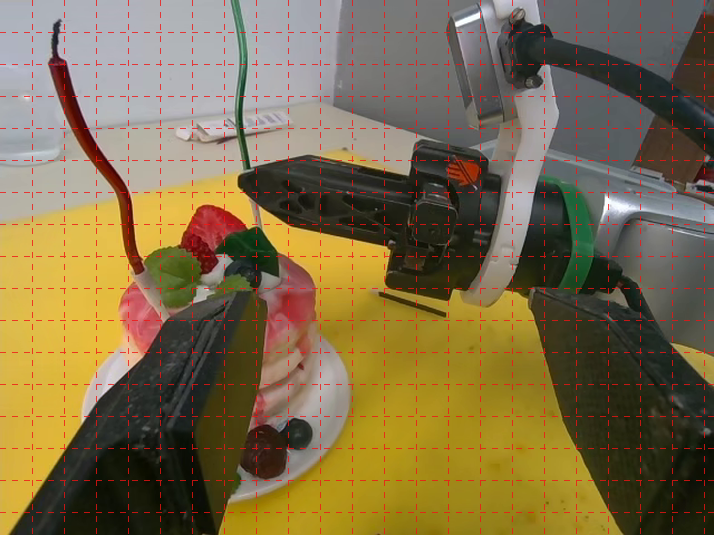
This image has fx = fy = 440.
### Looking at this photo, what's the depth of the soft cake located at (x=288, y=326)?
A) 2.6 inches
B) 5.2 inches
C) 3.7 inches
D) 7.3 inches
D

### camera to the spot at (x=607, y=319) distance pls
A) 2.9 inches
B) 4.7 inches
A

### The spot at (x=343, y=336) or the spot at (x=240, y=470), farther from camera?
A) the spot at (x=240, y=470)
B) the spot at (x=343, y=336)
B

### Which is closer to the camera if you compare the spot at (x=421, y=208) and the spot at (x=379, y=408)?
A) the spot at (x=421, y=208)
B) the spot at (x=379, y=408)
A

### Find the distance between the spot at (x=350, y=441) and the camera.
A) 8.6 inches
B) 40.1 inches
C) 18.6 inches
A

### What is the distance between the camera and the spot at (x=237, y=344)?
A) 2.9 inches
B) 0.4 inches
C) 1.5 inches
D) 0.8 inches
A

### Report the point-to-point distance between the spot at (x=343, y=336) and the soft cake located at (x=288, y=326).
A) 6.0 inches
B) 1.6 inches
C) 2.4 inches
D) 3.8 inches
D

